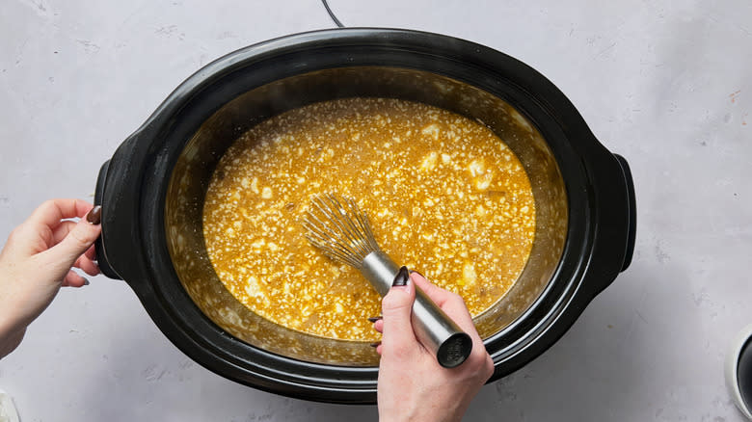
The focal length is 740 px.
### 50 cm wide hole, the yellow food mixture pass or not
yes

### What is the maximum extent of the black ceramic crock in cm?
38.7 cm

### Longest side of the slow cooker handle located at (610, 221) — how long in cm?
9.8 cm

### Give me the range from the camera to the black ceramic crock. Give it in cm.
53.8 cm

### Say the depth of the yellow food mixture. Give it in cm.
61.3 cm

